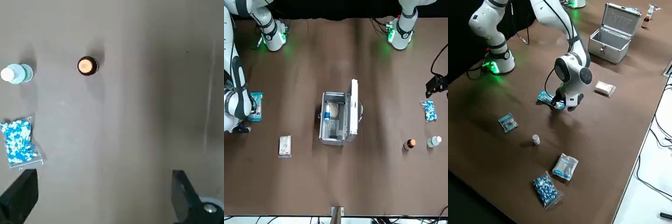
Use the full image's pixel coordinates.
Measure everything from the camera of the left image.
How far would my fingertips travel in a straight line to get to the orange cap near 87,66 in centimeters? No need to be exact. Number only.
36
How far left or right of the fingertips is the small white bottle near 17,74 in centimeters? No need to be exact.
22 left
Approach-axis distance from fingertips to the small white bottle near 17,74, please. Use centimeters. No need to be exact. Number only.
36
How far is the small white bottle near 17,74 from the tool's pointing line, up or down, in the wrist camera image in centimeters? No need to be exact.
6 up
